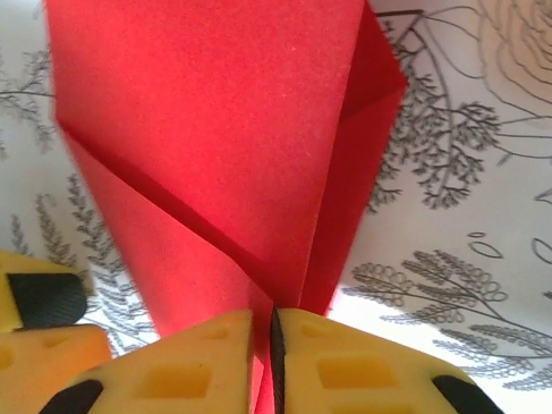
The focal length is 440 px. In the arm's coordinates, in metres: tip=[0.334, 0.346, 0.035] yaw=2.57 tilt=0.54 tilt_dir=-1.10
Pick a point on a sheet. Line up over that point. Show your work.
Sheet: pixel (211, 58)
Where the gripper would land: (279, 312)
Offset right in the picture ≈ -0.014 m
Offset up in the picture ≈ 0.057 m
Picture right, in the arm's axes = (cos(yaw), sin(yaw)) = (cos(2.57), sin(2.57)) = (-0.841, 0.541)
Picture up, in the arm's axes = (-sin(yaw), cos(yaw)) = (-0.541, -0.841)
Move = offset right × picture right + offset up × picture up = -0.014 × (-0.841, 0.541) + 0.057 × (-0.541, -0.841) = (-0.019, -0.056) m
Goal = tip + move = (0.334, 0.346) + (-0.019, -0.056) = (0.315, 0.290) m
Length of the move = √((-0.019)² + (-0.056)²) = 0.059 m
Lined up before moving (within 0.02 m)? 0.059 ≥ 0.02, so no
